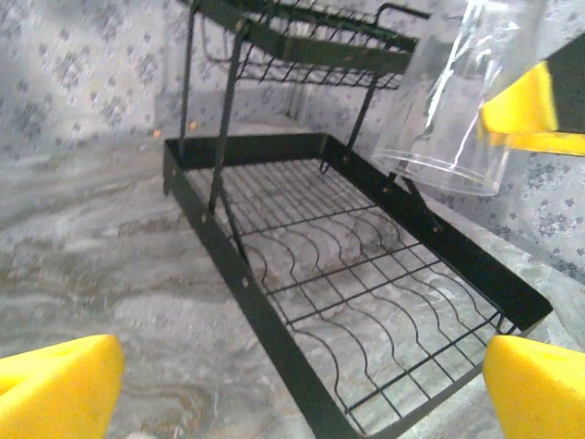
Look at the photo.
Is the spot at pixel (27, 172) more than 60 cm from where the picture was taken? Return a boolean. false
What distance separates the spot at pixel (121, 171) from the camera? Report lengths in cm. 50.8 cm
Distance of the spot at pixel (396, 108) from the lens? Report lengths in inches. 8.9 in
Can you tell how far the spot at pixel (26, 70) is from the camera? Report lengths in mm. 468 mm
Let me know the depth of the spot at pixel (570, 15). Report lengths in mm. 514 mm
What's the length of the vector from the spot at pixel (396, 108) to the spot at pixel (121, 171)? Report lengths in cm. 41.5 cm
